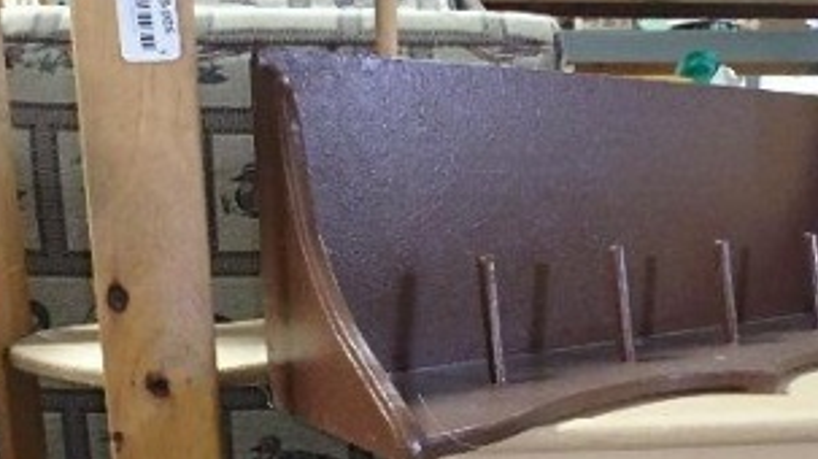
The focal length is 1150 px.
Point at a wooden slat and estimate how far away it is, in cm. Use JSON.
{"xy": [157, 357], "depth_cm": 97.7}
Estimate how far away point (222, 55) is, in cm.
134.5
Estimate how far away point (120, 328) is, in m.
0.966
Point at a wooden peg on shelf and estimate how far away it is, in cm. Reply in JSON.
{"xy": [492, 317], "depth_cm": 105.3}
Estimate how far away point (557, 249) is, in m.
1.153
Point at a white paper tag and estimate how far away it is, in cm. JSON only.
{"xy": [147, 14], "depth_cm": 91.0}
